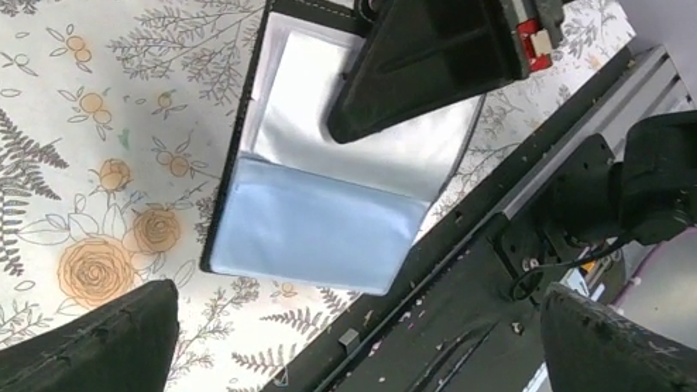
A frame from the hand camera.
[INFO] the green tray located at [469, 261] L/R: No green tray in view.
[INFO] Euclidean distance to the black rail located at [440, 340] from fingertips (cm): 32.1
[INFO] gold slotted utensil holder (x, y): Not in frame.
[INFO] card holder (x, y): [319, 233]
